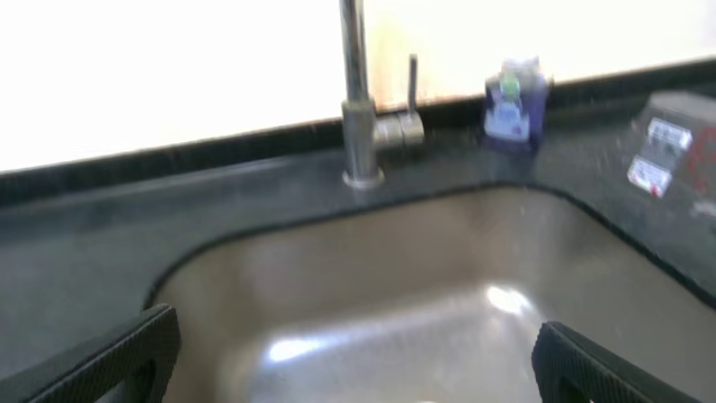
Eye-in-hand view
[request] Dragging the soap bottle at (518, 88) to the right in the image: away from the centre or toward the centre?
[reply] away from the centre
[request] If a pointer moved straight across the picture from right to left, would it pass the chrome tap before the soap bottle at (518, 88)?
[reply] no
